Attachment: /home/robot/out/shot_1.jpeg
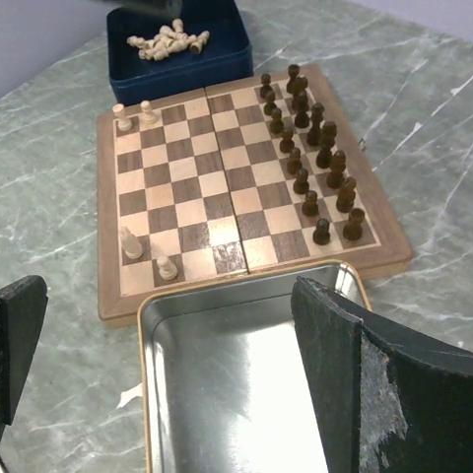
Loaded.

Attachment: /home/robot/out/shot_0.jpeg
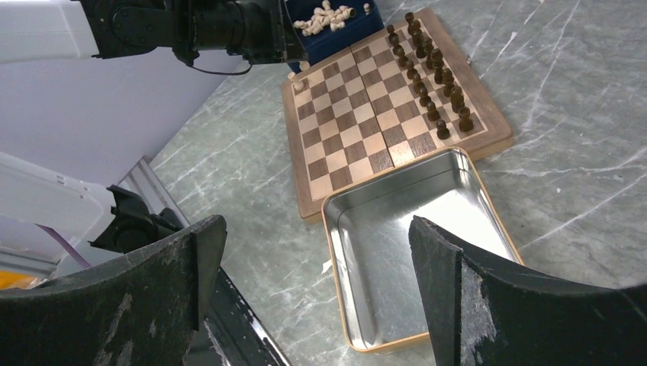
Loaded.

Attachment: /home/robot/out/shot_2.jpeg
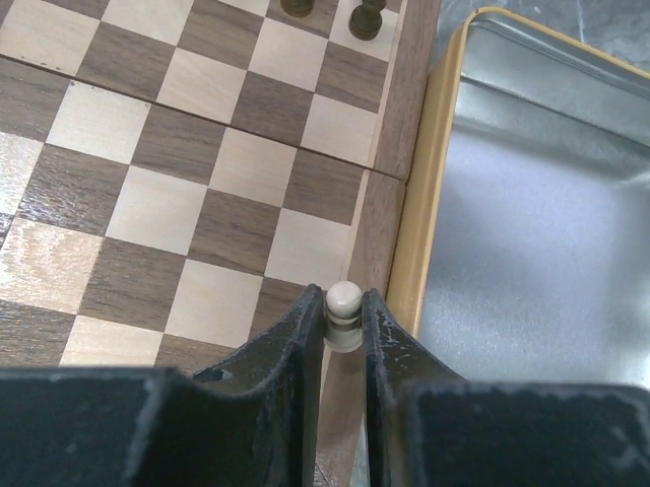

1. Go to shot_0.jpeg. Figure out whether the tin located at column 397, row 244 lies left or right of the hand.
I'd say right.
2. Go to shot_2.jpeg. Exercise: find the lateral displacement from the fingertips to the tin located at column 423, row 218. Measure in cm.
2.9 centimeters to the right, roughly.
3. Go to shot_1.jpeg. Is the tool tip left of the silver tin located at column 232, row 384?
Yes
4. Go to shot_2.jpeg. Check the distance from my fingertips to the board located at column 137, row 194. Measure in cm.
9.2 centimeters from the fingertips.
